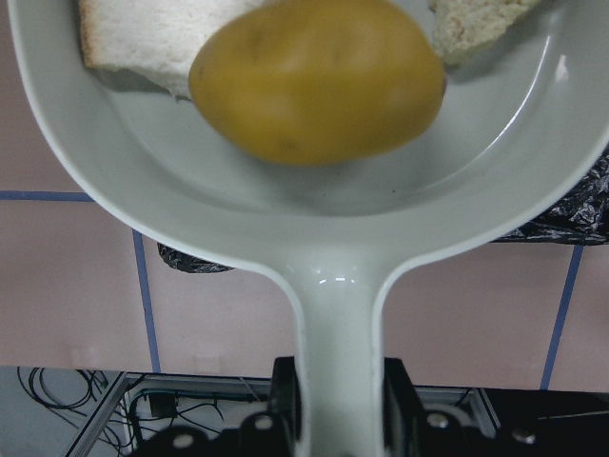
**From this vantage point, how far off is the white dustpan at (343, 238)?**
16.8 centimetres

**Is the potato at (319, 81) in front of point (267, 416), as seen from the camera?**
no

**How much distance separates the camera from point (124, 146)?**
18.2 centimetres

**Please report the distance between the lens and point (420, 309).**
49.9 centimetres

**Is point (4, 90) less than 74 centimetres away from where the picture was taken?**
yes

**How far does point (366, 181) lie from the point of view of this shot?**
19.9 centimetres

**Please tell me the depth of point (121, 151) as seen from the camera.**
17.8 centimetres

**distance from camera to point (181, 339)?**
53.2 centimetres

